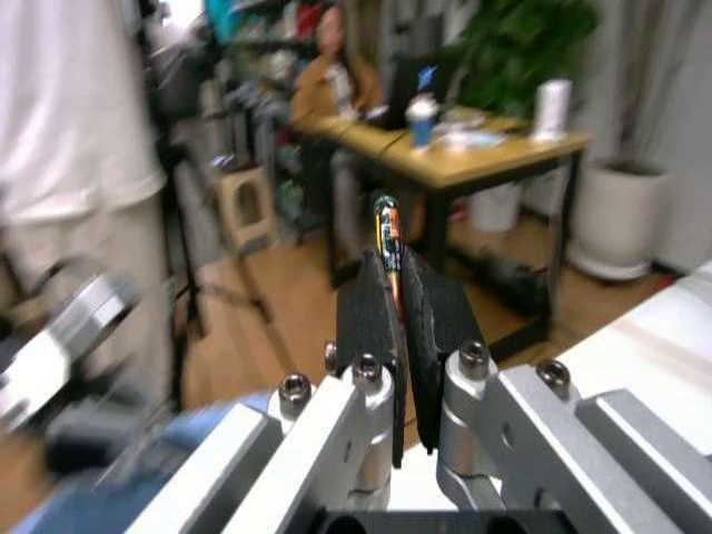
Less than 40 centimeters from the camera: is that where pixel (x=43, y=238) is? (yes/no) No
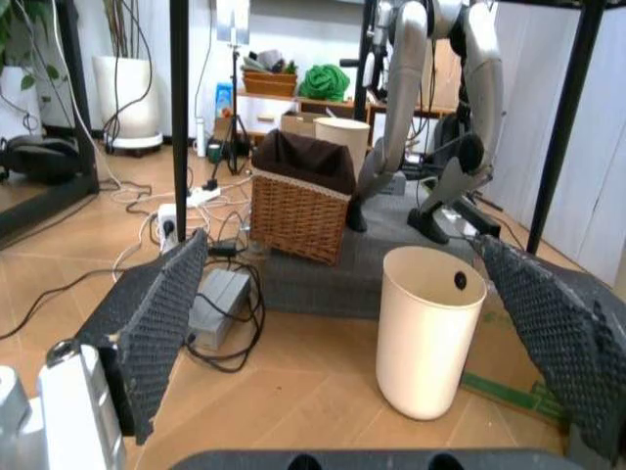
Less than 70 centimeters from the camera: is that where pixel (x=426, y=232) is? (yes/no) No
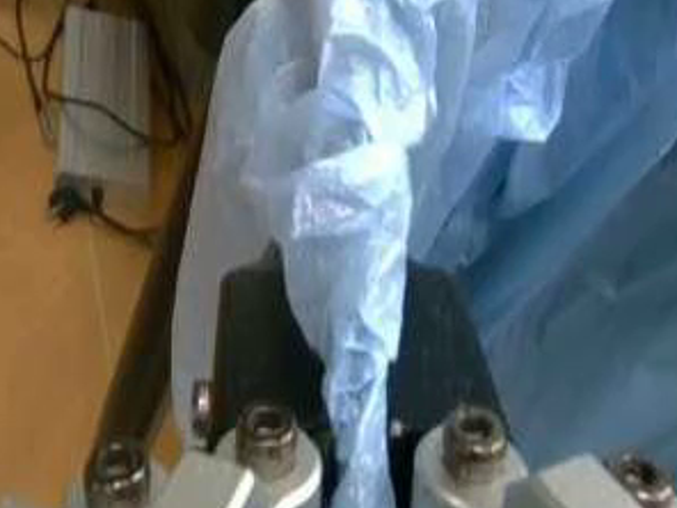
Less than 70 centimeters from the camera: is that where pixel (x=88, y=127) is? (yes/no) No
